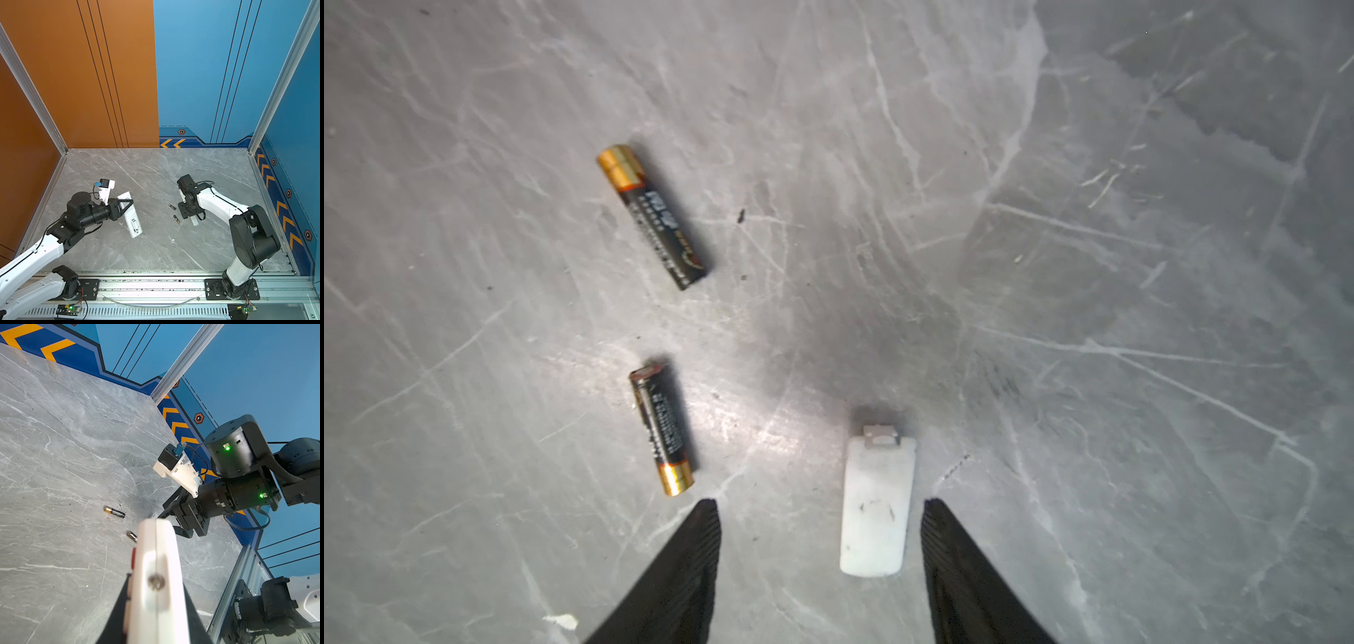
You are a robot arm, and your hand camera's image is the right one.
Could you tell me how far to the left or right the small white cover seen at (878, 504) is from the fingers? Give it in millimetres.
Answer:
20 millimetres right
